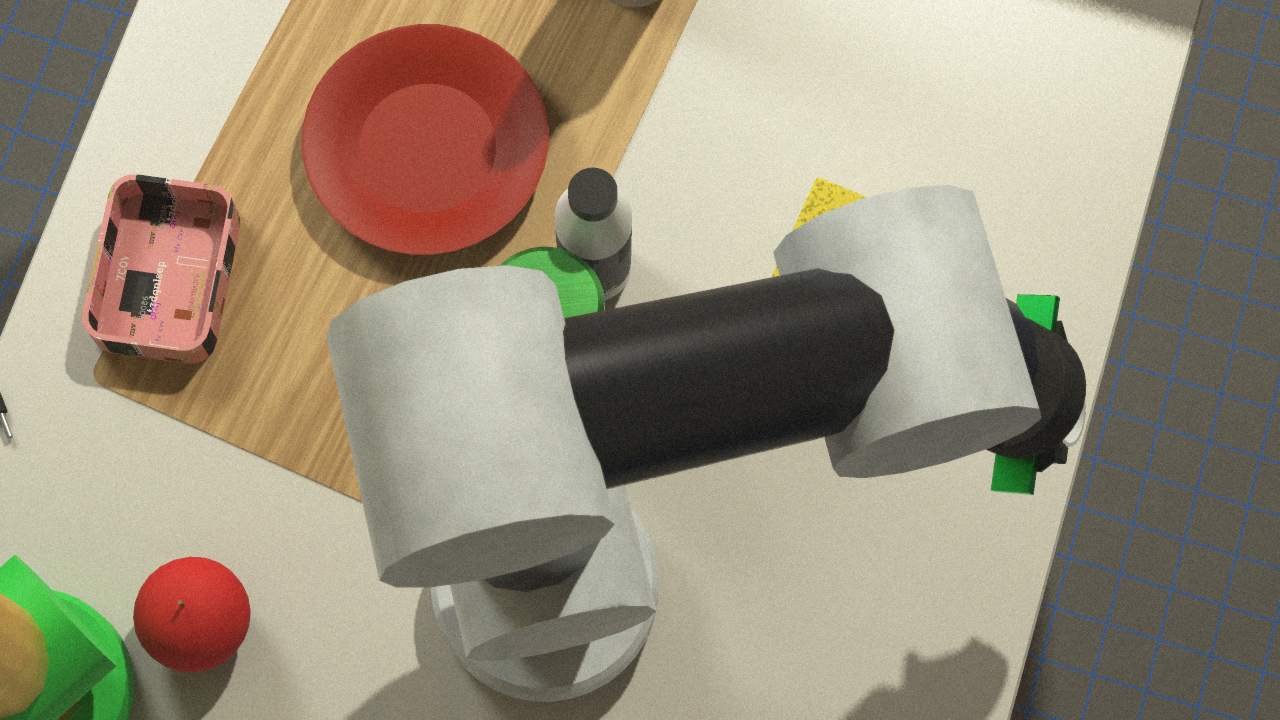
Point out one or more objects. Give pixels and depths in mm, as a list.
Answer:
- plate (425, 139): 1562 mm

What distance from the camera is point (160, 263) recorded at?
5.040 feet

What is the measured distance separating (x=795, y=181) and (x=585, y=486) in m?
0.574

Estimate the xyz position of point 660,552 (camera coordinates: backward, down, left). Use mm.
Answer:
(-1491, 123, -13)

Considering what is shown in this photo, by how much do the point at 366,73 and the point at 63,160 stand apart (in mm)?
1083

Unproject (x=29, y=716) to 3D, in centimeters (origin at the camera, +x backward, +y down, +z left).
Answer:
(-133.9, 20.4, 35.0)

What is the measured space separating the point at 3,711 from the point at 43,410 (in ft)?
0.854

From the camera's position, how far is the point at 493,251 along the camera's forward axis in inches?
60.80

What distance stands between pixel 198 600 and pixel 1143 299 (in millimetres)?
1388

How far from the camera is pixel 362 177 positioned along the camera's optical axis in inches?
61.12

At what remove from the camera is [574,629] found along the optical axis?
1296 mm

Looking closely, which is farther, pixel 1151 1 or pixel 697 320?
pixel 1151 1

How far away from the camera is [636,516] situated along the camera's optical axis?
4.806 ft

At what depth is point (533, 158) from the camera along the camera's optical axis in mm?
1543

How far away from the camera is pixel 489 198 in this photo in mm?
1545

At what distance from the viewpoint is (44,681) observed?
52.56 inches

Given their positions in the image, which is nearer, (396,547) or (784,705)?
(396,547)

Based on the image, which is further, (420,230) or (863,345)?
(420,230)
